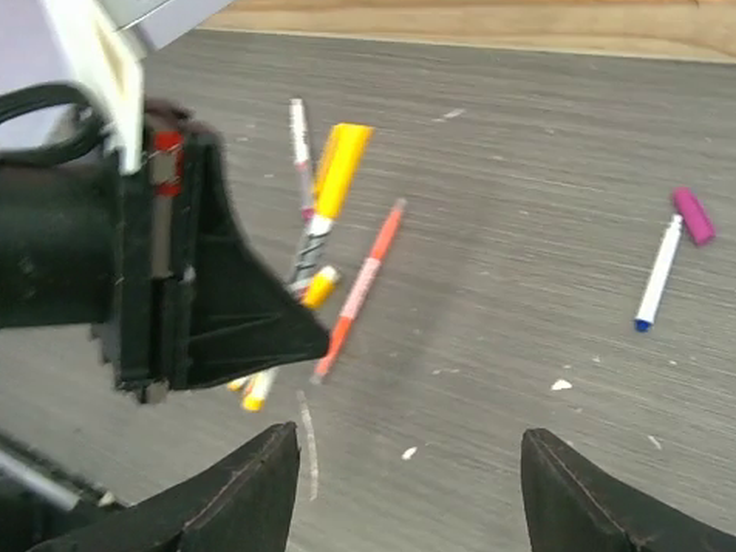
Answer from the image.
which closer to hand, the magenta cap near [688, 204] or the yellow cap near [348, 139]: The yellow cap.
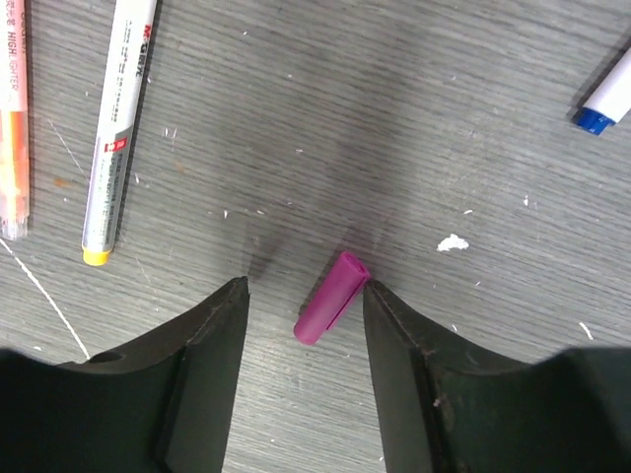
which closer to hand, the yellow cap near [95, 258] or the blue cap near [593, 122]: The yellow cap.
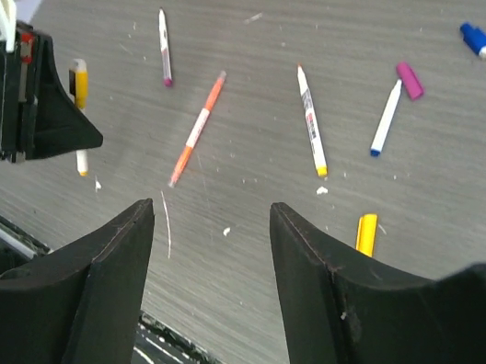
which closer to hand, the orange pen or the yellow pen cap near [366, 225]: The yellow pen cap.
